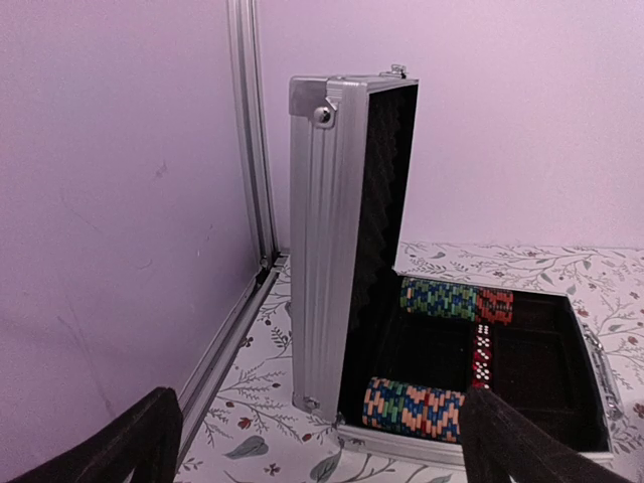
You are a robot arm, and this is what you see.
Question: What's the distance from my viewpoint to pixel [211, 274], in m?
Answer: The depth is 0.395m.

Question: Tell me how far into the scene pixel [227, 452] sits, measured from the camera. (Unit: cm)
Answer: About 22.1cm from the camera.

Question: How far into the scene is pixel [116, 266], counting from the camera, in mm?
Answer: I'd estimate 243mm.

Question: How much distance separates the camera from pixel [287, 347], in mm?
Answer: The camera is 330mm from pixel [287, 347].

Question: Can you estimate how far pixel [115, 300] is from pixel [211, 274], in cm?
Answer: That's roughly 15.8cm.

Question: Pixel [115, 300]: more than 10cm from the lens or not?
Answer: Yes.

